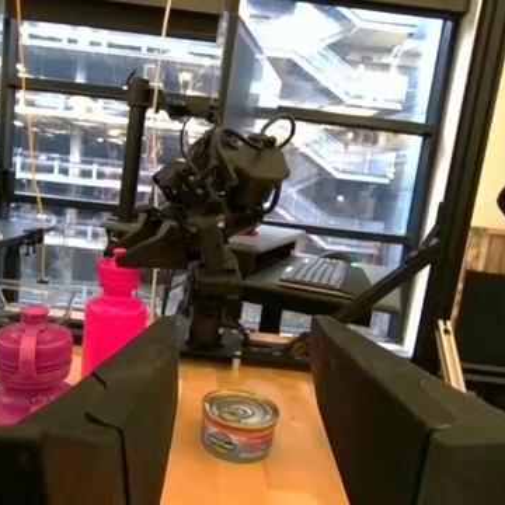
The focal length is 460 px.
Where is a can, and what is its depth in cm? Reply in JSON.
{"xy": [239, 411], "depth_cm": 49.9}
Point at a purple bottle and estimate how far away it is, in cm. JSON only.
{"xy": [32, 342], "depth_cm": 26.2}
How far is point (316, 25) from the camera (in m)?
3.102
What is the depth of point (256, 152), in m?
0.545
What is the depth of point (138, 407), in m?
0.066
